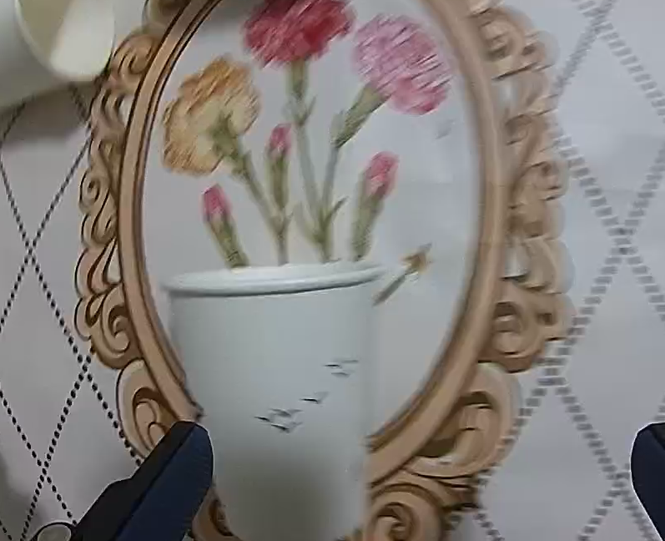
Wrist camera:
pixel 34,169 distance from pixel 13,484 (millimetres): 162
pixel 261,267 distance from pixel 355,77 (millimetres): 89
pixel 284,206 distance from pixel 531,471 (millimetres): 150
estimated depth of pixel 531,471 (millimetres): 191
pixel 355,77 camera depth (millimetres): 210
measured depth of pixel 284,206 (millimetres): 210
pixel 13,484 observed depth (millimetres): 220
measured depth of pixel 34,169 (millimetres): 228
